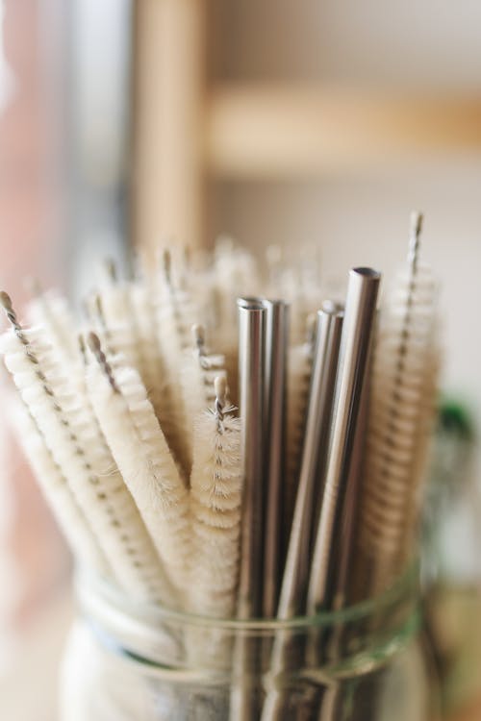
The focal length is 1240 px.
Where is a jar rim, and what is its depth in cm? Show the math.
Pixel: (251, 625)
Edge pixels: (81, 605), (416, 599)
Size in pixels = √((416 − 81)² + (605 − 599)²) = 335 px
Real size ≈ 7.5 cm
Depth = focal length × real size / size in pixels = 1240 × 7.5 / 335 = 27.8 cm
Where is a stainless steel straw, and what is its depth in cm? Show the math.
Pixel: (341, 430)
Edge pixels: (313, 611), (365, 268)
Size in pixels = √((365 − 313)² + (611 − 268)²) = 347 px
Real size ≈ 7.2 cm
Depth = focal length × real size / size in pixels = 1240 × 7.2 / 347 = 25.7 cm
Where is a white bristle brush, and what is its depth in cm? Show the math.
Pixel: (399, 419)
Edge pixels: (376, 592), (419, 217)
Size in pixels = √((419 − 376)² + (592 − 217)²) = 377 px
Real size ≈ 8.7 cm
Depth = focal length × real size / size in pixels = 1240 × 8.7 / 377 = 28.6 cm
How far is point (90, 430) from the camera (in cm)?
26.3
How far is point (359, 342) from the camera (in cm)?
25.0
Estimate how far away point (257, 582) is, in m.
0.275
